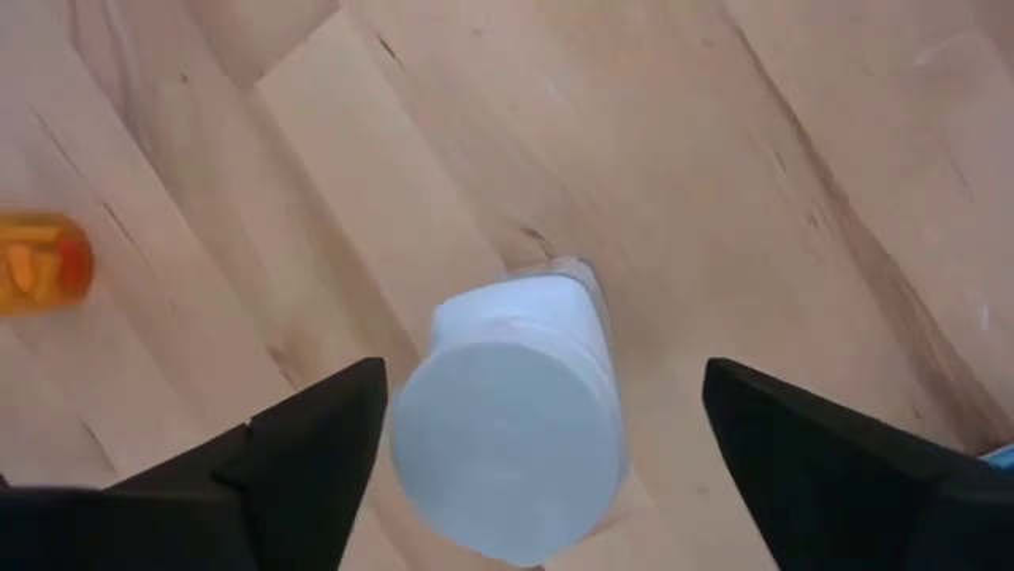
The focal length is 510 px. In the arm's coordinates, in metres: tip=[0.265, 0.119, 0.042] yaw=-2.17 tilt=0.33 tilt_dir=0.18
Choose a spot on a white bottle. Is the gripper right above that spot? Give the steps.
White bottle: pixel (510, 416)
Where the gripper would land: (552, 376)
Error right in the image ~ -0.003 m
Error up in the image ~ 0.001 m
Image right, in the arm's axes = (cos(yaw), sin(yaw)) = (cos(-2.17), sin(-2.17)) = (-0.564, -0.826)
Image up, in the arm's axes = (-sin(yaw), cos(yaw)) = (0.826, -0.564)
Move = error right * image right + error up * image up = -0.003 * (-0.564, -0.826) + 0.001 * (0.826, -0.564) = (0.003, 0.002) m
Goal = tip + move = (0.265, 0.119) + (0.003, 0.002) = (0.268, 0.121) m
Length of the move = sqrt(0.003**2 + 0.002**2) = 0.004 m
Lined up (within 0.02 m)? 0.004 < 0.02, so yes
